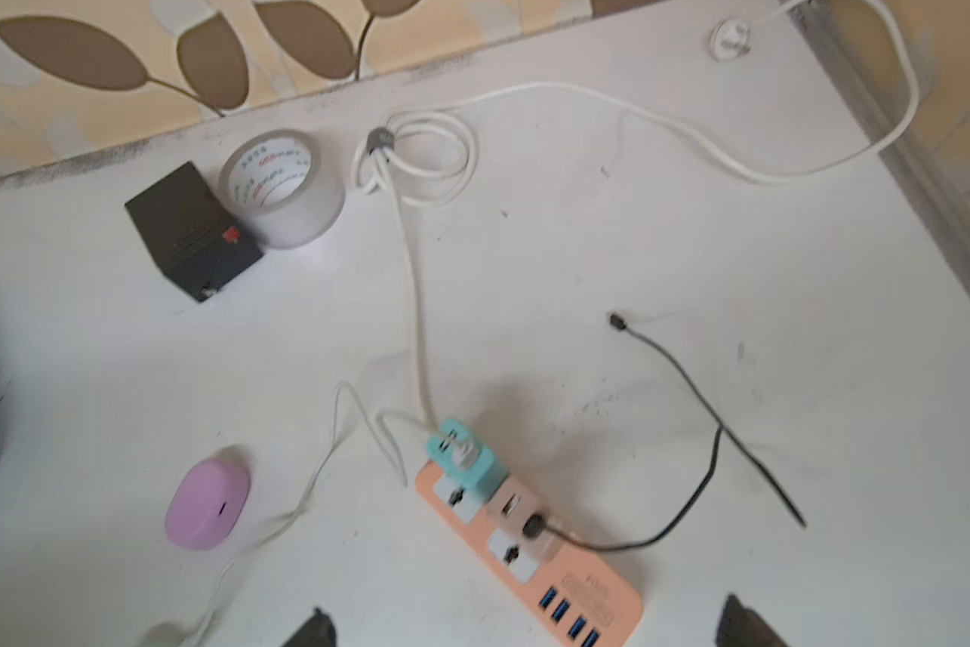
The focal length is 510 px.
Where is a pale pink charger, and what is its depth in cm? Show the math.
Location: (207, 504)
Endpoints: (177, 488), (237, 518)
Size in the image = √((237 - 177)² + (518 - 488)²) = 67 px
Physical size ≈ 4.9 cm
Depth = focal length × physical size / size in the image = 510 × 4.9 / 67 = 37.3 cm
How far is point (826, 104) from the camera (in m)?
0.475
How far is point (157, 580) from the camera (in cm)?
36.9
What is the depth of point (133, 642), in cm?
35.3
